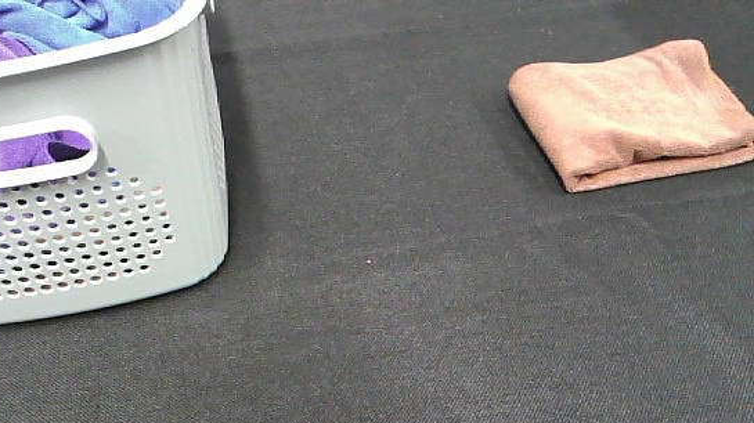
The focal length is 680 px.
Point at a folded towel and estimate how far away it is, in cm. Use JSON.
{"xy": [637, 114], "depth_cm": 54.8}
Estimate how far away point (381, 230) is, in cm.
50.9
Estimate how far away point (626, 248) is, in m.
0.49
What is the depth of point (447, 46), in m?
0.67
